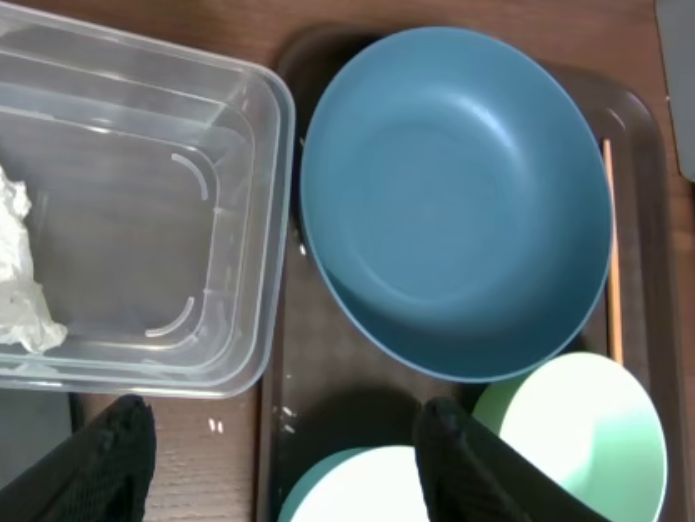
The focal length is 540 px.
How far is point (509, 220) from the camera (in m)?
0.359
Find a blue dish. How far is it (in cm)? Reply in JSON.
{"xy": [457, 199], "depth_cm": 35.3}
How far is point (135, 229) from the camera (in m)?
0.296
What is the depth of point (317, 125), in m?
0.305
